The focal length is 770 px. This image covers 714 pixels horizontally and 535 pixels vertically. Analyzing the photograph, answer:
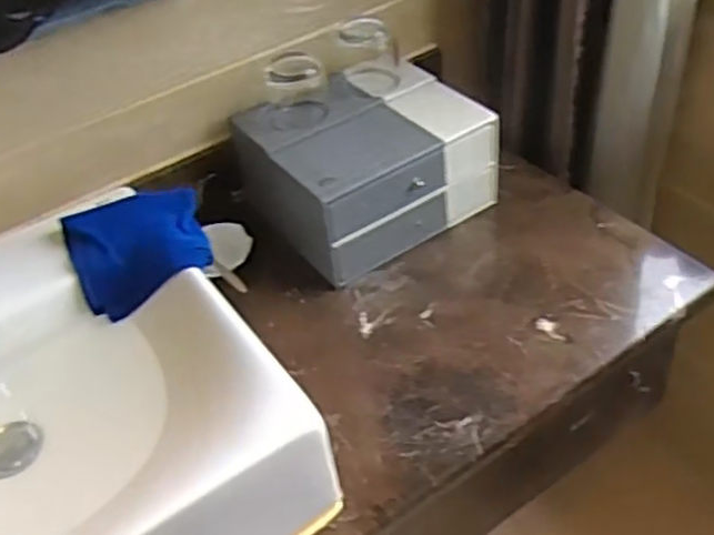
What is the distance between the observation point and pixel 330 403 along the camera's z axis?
0.775m

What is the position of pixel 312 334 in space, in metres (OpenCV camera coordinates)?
(-0.049, 0.075, 0.853)

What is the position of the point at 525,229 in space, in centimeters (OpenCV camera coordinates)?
(21.0, -4.8, 95.1)

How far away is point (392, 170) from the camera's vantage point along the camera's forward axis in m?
0.871

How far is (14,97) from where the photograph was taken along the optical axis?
0.841 meters

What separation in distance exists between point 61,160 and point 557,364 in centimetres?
62.1

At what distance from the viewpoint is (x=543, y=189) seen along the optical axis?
1003 millimetres

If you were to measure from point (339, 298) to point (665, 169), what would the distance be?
0.581 m

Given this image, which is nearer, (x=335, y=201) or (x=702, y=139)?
(x=335, y=201)

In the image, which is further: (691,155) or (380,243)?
(691,155)

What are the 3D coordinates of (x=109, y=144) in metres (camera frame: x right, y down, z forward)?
(-0.304, -0.151, 0.944)

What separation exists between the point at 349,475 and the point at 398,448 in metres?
0.054

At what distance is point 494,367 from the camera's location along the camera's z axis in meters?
0.798

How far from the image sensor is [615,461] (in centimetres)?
131.7

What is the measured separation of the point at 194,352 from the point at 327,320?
0.199 meters

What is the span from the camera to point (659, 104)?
106.0 cm

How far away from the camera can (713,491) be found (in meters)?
1.294

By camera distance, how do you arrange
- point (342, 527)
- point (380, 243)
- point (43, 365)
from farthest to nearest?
point (380, 243) > point (43, 365) > point (342, 527)

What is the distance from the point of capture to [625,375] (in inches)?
35.07

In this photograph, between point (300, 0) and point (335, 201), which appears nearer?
point (335, 201)

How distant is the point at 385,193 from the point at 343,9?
31.4 centimetres

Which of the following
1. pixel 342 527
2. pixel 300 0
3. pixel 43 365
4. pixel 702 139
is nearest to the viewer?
pixel 342 527

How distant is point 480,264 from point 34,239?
0.497 metres
